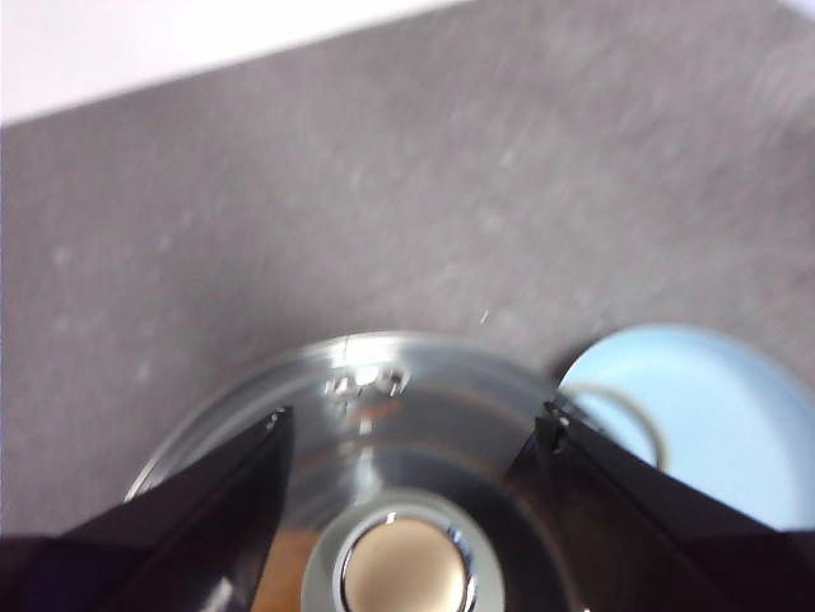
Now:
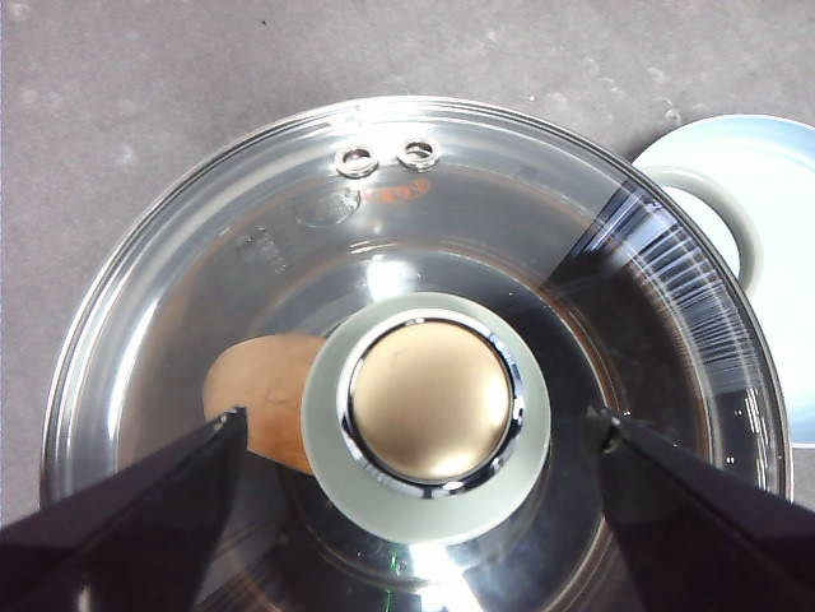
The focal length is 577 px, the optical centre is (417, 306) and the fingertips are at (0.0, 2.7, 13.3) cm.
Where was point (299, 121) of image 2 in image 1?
[300, 356]
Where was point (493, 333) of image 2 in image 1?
[452, 526]
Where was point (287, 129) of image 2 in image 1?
[290, 362]
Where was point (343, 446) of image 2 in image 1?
out of view
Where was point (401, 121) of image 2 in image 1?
[379, 356]
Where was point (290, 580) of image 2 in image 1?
out of view
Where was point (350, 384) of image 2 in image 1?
[342, 571]
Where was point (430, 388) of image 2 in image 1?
[404, 578]
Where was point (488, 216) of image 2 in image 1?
[449, 426]
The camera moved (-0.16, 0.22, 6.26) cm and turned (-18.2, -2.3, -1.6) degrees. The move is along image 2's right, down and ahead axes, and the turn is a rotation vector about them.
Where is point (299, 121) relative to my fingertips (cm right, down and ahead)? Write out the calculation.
In image 1: (300, 356)
Lens distortion: small
Without the rotation = (300, 356) rotated by (18.2, 2.3, 1.6) degrees = (323, 167)
Disparity in y = 167 - 121 = 46 px
Pixels from centre = 167 - 306 = -139 px
Depth = (focal length * move down - pixels from centre * move ahead) / disparity = (577 * 0.22 - (-139) * 6.26) / 46 = (126.94 - (-870.14)) / 46 = 997.08 / 46 = 21.7 cm
Right of the camera = (x - centre x) * depth / focal length = (299 - 417) * 21.7 / 577 = -4.4 cm
Down from the camera = (y - centre y) * depth / focal length = (121 - 306) * 21.7 / 577 = -7.0 cm
Offset = (right, down, depth) - fingertips = (-4.4, -7.0, 21.7) - (0.0, 2.7, 13.3) = (-4.4, -9.7, 8.4) cm
Between the fingers? no
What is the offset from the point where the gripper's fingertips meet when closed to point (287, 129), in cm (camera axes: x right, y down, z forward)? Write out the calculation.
In image 1: (290, 362)
Lens distortion: small
Without the rotation = (290, 362) rotated by (18.2, 2.3, 1.6) degrees = (313, 173)
Disparity in y = 173 - 129 = 44 px
Pixels from centre = 173 - 306 = -133 px
Depth = (focal length * move down - pixels from centre * move ahead) / disparity = (577 * 0.22 - (-133) * 6.26) / 44 = (126.94 - (-832.58)) / 44 = 959.52 / 44 = 21.8 cm
Right of the camera = (x - centre x) * depth / focal length = (287 - 417) * 21.8 / 577 = -4.9 cm
Down from the camera = (y - centre y) * depth / focal length = (129 - 306) * 21.8 / 577 = -6.7 cm
Offset = (right, down, depth) - fingertips = (-4.9, -6.7, 21.8) - (0.0, 2.7, 13.3) = (-4.9, -9.4, 8.5) cm
Between the fingers? no
